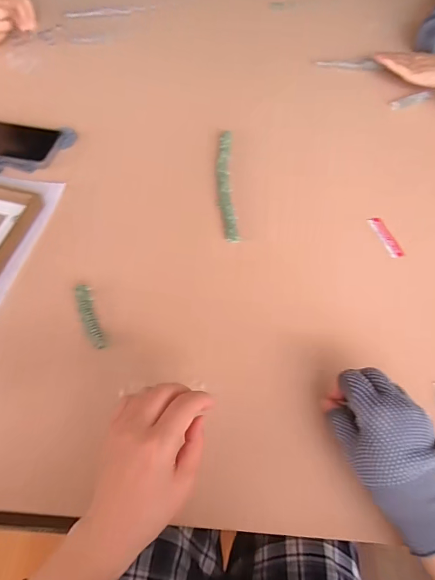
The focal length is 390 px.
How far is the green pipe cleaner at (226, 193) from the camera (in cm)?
57.6
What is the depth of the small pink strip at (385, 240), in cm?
54.6
